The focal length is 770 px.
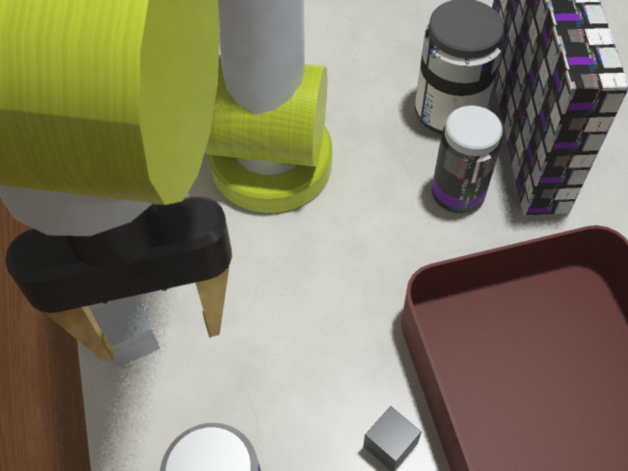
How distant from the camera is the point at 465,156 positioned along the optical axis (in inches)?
31.00

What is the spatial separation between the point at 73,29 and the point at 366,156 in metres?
0.681

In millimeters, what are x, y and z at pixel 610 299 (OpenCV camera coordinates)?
(315, 68, 810)

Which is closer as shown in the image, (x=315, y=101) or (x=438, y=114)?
(x=315, y=101)

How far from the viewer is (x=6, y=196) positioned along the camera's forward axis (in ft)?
1.103

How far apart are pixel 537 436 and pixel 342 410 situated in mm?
189

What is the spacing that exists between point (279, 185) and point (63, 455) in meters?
0.804

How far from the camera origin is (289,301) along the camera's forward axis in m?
0.820

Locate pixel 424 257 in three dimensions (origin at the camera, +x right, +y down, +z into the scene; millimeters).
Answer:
(122, 24, 845)

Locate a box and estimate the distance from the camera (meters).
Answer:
(556,95), 0.738 meters

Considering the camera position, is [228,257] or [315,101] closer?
[228,257]

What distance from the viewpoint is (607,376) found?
765mm

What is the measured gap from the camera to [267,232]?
0.866 meters

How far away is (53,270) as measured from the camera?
1.345 feet

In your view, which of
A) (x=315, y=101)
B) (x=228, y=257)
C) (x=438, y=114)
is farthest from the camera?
(x=438, y=114)

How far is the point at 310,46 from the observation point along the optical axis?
3.343 ft

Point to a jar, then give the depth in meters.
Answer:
(458, 60), 0.827 meters

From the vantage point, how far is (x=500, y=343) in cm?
78.6

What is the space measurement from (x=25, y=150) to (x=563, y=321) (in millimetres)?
646
